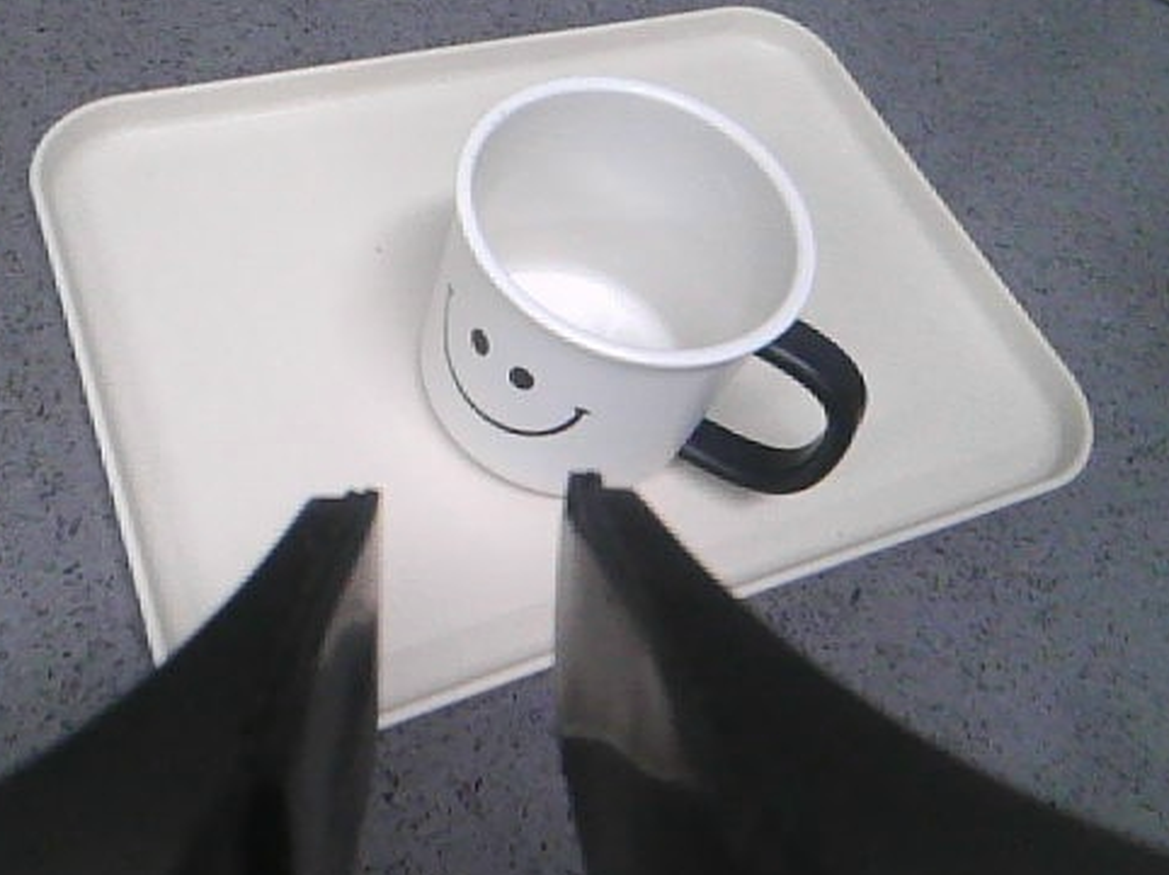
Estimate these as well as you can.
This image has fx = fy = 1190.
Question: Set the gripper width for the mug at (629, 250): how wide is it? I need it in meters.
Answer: 0.095 m

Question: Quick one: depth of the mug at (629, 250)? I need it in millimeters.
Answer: 355 mm

